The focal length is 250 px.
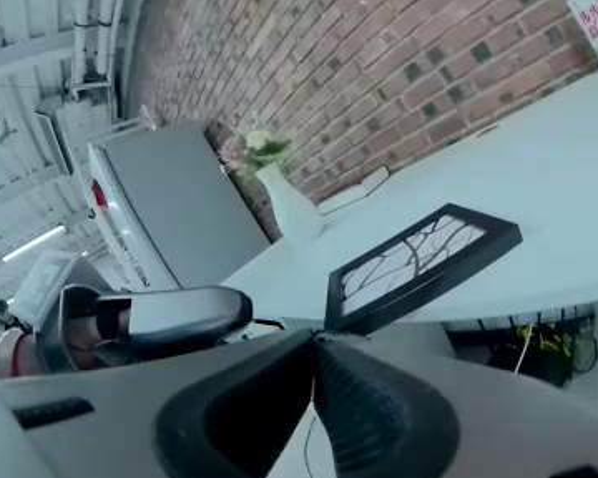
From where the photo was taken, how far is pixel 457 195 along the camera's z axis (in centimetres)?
28.8

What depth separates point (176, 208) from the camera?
106.6cm

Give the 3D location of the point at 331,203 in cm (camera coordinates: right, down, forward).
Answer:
(10.2, -11.2, 77.7)

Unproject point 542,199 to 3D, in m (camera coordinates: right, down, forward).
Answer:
(0.207, -0.026, 0.159)

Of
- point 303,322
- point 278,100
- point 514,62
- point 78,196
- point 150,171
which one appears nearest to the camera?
point 303,322

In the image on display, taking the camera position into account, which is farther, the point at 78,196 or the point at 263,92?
the point at 78,196

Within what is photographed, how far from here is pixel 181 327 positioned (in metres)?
0.147

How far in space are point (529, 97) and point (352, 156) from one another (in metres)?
0.558

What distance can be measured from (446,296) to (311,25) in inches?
34.45

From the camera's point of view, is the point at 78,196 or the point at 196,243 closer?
the point at 196,243

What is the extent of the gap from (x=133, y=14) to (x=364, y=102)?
195.7cm

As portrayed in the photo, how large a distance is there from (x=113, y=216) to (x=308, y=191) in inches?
39.60

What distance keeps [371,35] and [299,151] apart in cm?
50.8

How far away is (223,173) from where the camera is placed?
4.084 ft

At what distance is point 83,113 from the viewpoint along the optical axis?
1745mm

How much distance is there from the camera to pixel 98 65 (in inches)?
51.84

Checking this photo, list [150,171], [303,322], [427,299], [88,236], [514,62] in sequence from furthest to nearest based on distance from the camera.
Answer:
[88,236] > [150,171] > [514,62] > [303,322] > [427,299]

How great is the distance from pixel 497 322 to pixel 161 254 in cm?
128.2

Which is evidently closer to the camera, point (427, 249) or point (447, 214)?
point (427, 249)

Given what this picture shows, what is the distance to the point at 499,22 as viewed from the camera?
0.349 m

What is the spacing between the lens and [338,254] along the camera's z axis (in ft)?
1.290

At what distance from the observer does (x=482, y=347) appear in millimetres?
751

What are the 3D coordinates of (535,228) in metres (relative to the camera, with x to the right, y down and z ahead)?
(0.174, -0.002, 0.142)
